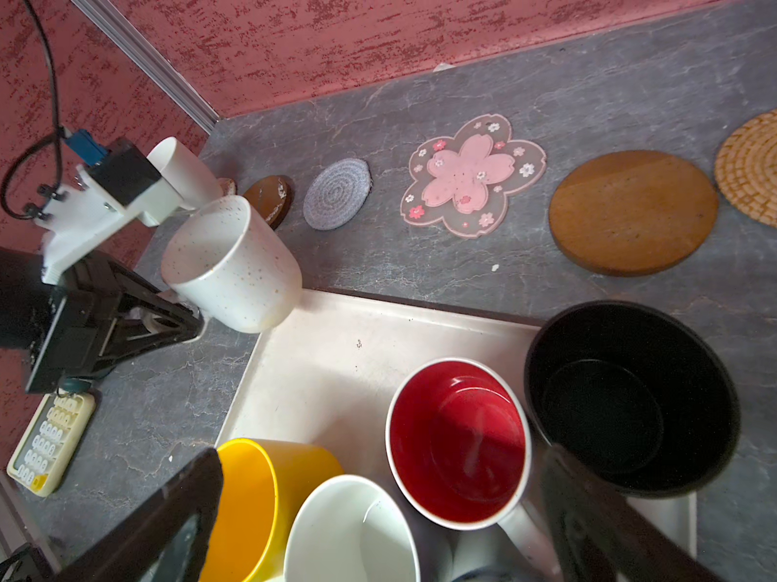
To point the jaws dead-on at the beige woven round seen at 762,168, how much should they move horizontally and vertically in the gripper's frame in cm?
The offset is 28 centimeters to the right and 5 centimeters up.

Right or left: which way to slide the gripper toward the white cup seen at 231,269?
The answer is left.

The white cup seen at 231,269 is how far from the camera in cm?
Roughly 26 centimeters from the viewpoint.

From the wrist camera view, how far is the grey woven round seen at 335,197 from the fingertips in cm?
Looks like 38 centimeters.

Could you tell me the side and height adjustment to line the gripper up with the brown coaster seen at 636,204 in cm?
21 centimeters to the right and 2 centimeters up should do it.

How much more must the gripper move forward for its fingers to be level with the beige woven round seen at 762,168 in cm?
Still 19 centimeters.

